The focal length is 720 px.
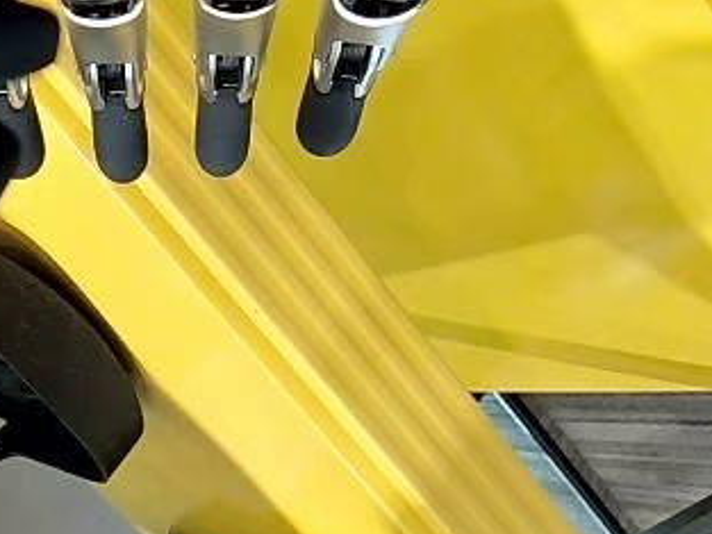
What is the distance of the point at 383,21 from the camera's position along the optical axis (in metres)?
0.13

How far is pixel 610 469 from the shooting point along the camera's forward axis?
1.16 metres

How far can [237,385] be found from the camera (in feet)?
0.87

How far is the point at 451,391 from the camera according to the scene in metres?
0.28

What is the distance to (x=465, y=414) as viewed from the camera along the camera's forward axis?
0.930ft

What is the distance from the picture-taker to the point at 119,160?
0.17 m
